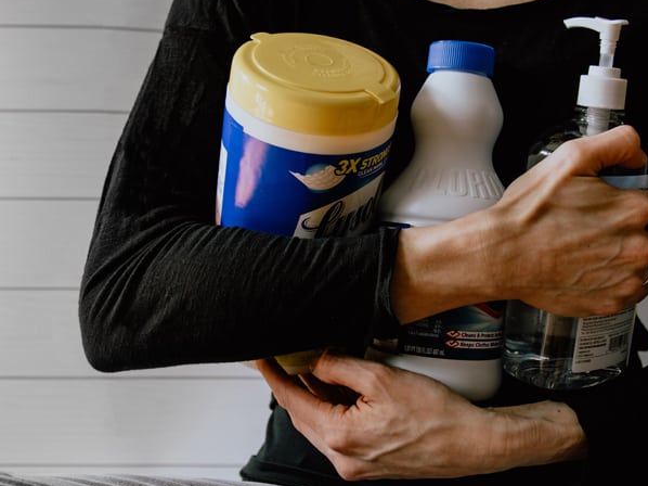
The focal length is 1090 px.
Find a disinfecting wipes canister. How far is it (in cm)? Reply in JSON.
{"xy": [305, 140], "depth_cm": 65.5}
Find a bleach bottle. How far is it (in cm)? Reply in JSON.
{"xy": [451, 196], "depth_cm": 71.9}
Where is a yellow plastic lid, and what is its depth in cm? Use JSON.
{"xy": [313, 85], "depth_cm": 65.9}
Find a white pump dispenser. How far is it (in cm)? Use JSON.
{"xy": [588, 335], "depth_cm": 73.9}
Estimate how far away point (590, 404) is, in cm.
77.8
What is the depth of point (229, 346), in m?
0.71
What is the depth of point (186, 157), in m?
0.75
